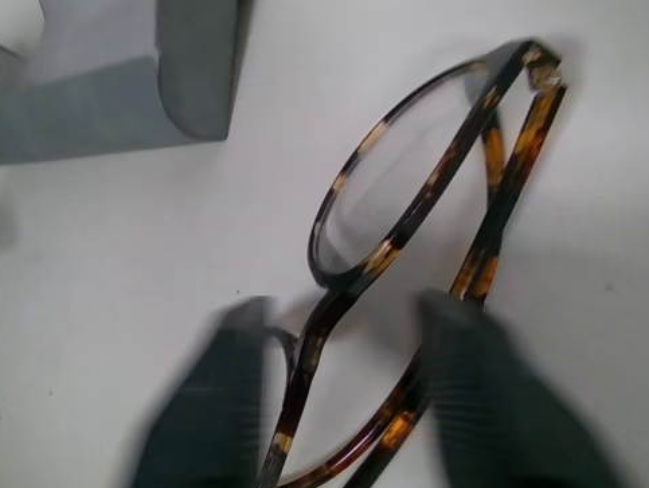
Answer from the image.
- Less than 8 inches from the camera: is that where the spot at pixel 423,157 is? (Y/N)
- Y
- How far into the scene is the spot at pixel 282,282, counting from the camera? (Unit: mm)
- Approximately 134 millimetres.
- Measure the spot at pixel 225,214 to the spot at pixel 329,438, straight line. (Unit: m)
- It's about 0.070 metres.
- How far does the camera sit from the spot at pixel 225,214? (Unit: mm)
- 152 millimetres.
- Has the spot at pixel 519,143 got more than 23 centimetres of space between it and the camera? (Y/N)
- N
